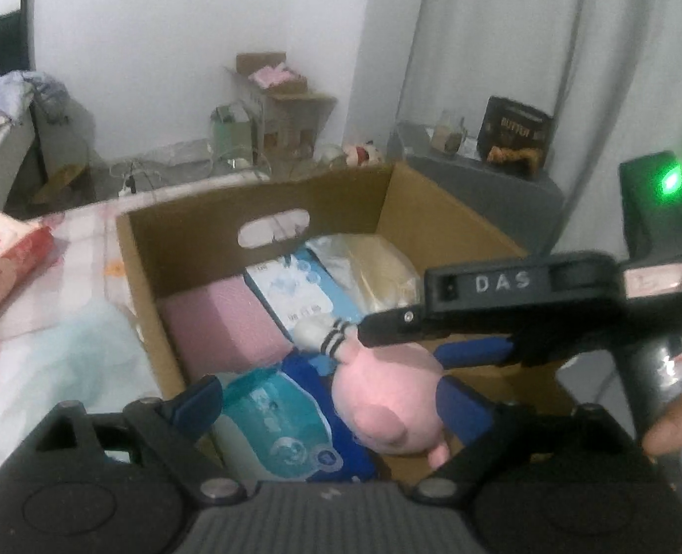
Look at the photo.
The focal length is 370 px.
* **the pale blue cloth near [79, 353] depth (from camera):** 12.7 cm
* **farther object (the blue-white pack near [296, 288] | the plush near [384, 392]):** the blue-white pack
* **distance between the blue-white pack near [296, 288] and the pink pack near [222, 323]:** 7.6 cm
